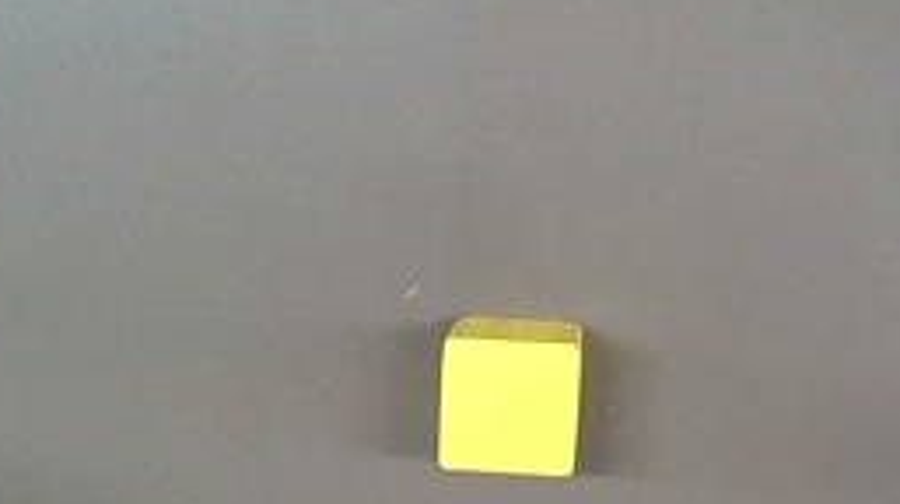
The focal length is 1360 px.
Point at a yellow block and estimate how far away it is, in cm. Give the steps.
Position in the image: (506, 369)
Edges: (443, 392), (580, 400)
Size in the image = sqrt((580 - 443)^2 + (400 - 392)^2) = 137 px
Actual size ≈ 4.9 cm
Distance = focal length * actual size / size in the image = 1360 * 4.9 / 137 = 48.6 cm
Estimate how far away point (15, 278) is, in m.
0.535
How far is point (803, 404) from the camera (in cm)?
53.1
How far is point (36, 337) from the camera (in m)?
0.539
